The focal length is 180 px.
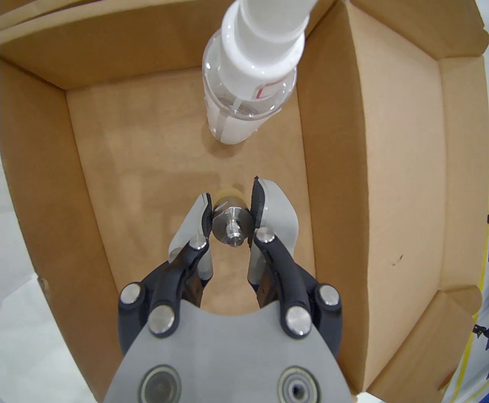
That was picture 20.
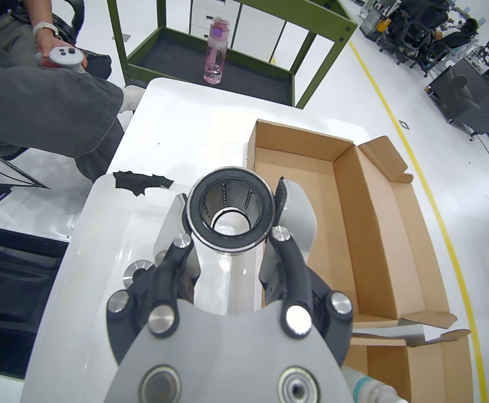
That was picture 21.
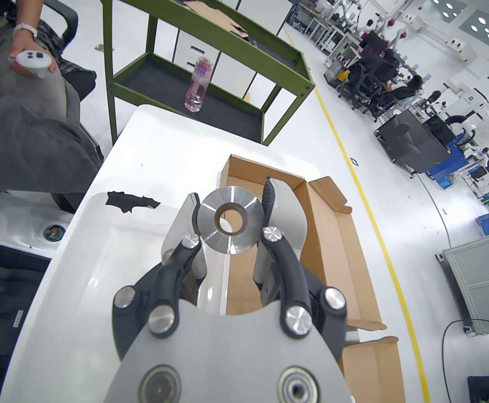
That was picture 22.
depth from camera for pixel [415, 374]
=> Maybe 42.9 inches.
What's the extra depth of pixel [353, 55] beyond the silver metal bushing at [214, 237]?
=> I'd say 137.2 inches.
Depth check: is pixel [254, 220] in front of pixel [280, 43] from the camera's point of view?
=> yes
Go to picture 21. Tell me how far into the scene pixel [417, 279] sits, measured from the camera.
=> Looks like 13.9 inches.
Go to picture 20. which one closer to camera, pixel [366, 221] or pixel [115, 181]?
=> Pixel [366, 221] is closest.
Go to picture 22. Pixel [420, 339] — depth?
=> I'd say 50.1 inches.
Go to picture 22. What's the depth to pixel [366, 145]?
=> 111.0 inches from the camera.
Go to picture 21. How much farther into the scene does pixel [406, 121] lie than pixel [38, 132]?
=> Looks like 61.4 inches.
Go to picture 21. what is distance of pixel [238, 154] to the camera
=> Approximately 15.1 inches.
